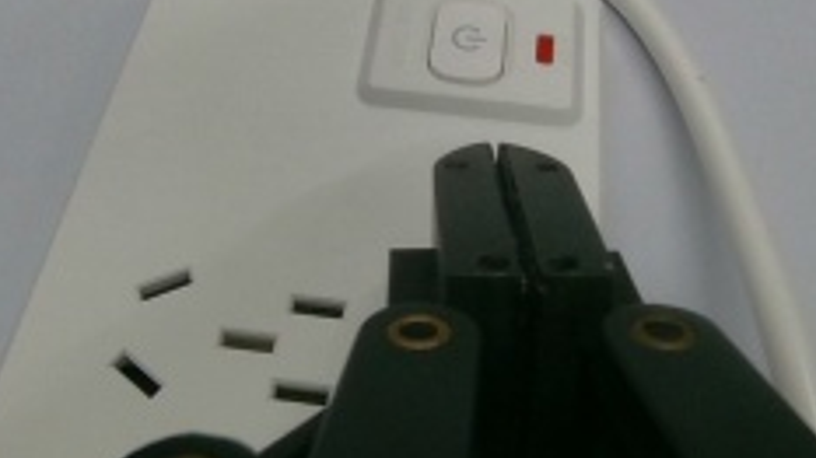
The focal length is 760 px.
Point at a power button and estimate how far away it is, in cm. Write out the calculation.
Pixel: (471, 22)
Edge pixels: (432, 36), (504, 46)
Apparent span = √((504 - 432)² + (46 - 36)²) = 73 px
Physical span ≈ 1.3 cm
Depth = focal length · physical span / apparent span = 760 · 1.3 / 73 = 13.5 cm
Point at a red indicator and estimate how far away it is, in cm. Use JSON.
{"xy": [544, 36], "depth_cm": 13.8}
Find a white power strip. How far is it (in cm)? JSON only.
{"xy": [316, 71], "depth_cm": 13.5}
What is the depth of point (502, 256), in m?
0.08
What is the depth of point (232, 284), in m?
0.11
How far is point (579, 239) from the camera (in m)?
0.08
